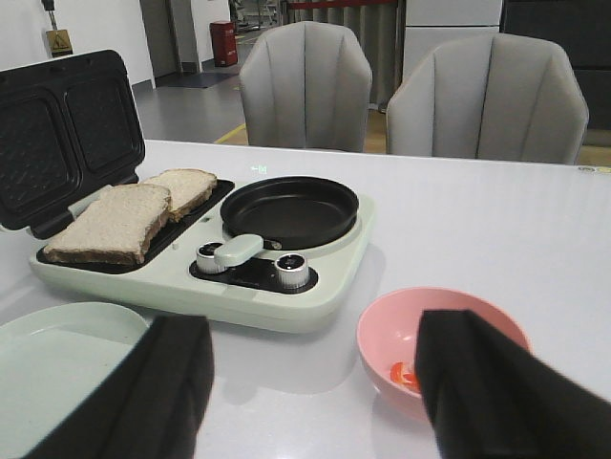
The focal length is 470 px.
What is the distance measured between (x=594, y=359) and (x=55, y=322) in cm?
52.0

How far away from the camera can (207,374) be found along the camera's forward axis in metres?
0.101

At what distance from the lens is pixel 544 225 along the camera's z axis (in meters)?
0.643

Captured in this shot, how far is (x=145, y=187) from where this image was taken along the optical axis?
0.587 meters

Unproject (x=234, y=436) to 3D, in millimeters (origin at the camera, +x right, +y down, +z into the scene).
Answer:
(-54, 171, 371)

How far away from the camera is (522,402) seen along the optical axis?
7.2cm

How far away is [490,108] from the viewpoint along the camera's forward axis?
125.1 centimetres

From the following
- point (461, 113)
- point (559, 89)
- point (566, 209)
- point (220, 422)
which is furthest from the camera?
point (461, 113)

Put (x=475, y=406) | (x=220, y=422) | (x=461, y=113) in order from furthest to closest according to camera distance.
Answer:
(x=461, y=113), (x=220, y=422), (x=475, y=406)

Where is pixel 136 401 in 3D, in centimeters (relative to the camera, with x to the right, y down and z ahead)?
(-2.6, 2.9, 7.5)

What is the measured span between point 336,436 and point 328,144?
1545 mm

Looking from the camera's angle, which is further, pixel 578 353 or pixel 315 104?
pixel 315 104

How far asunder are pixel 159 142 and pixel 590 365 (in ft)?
2.977

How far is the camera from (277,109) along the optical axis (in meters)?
1.800

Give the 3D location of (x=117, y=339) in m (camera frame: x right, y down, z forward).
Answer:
(-0.182, 0.120, 0.467)

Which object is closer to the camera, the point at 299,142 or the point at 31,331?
the point at 31,331

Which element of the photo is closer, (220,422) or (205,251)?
(220,422)

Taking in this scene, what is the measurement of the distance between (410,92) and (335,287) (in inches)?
36.94

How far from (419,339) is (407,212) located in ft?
2.010

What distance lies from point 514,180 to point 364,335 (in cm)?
51.8

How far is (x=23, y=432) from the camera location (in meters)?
0.376

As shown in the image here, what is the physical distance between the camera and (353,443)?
1.184ft

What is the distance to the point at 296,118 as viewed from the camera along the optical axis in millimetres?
1824
